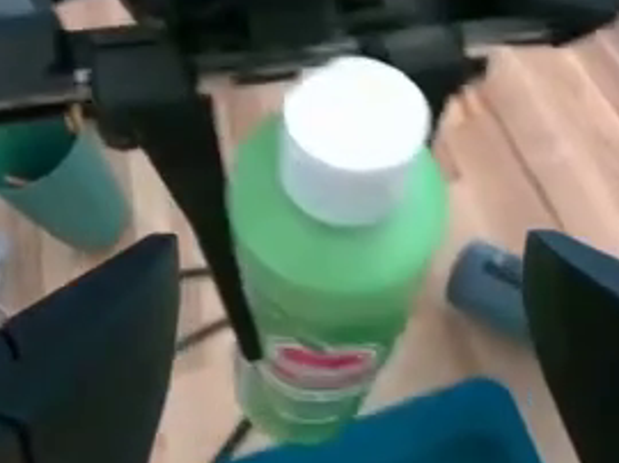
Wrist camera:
1. distance camera the white cap seen at <356, 111>
Roughly is fine.
approx. 14cm
2. The green bottle is how far from the camera? Roughly is fine.
approx. 14cm
